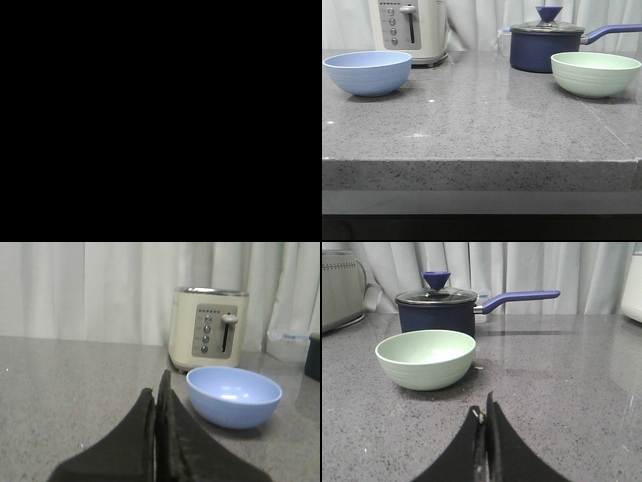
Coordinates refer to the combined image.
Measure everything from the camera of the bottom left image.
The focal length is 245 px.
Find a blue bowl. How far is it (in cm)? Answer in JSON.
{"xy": [234, 396], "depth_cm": 41.0}
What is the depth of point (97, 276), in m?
0.73
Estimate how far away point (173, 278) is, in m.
0.75
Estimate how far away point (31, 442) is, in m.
0.29
